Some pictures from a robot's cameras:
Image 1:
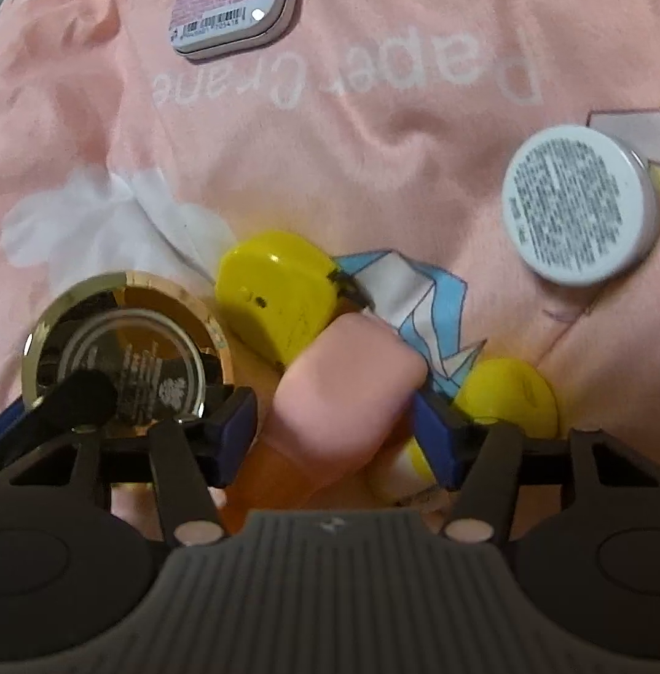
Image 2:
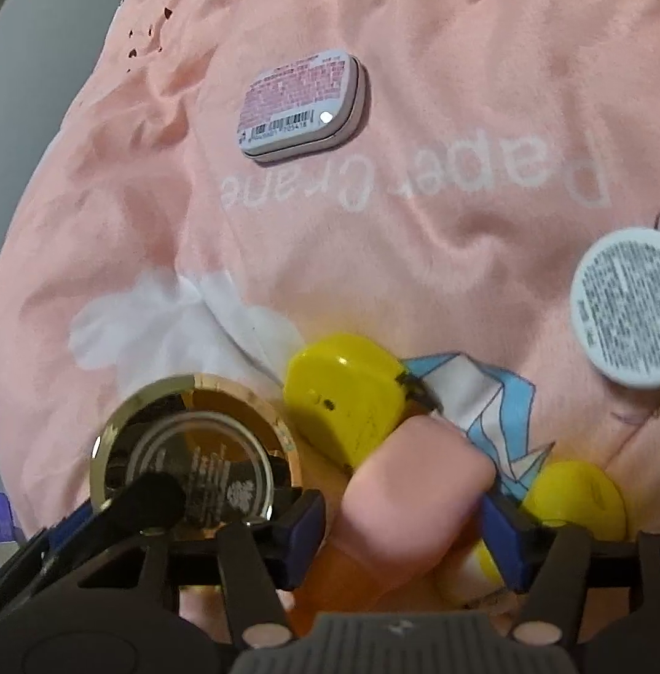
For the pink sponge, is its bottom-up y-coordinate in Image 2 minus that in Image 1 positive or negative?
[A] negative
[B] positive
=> A
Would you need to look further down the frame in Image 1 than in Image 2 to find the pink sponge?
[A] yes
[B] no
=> B
